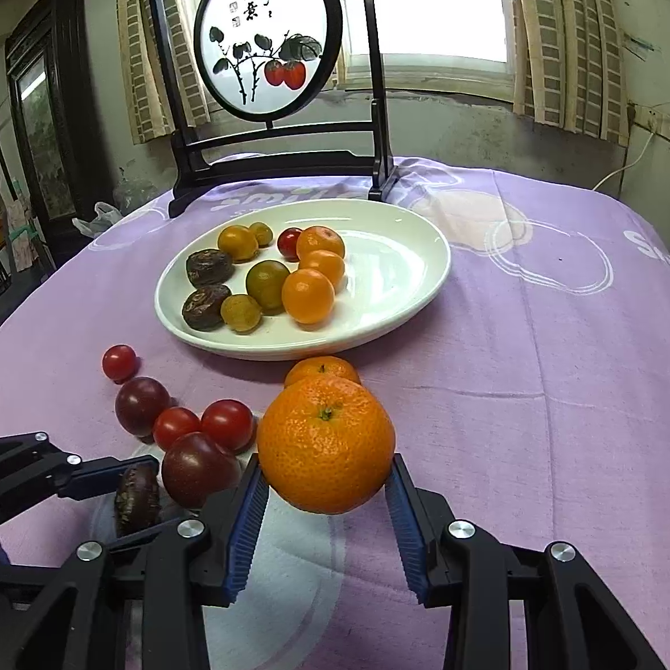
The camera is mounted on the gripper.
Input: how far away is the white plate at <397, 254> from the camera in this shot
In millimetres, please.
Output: approx. 310 millimetres
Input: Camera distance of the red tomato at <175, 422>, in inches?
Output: approx. 7.4 inches
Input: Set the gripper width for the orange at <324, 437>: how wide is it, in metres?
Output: approx. 0.043 metres
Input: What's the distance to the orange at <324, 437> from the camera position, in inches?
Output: approx. 3.8 inches
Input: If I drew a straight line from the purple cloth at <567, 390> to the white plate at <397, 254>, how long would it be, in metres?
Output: approx. 0.194 metres
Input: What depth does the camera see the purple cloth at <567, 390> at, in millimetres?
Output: approx. 196 millimetres
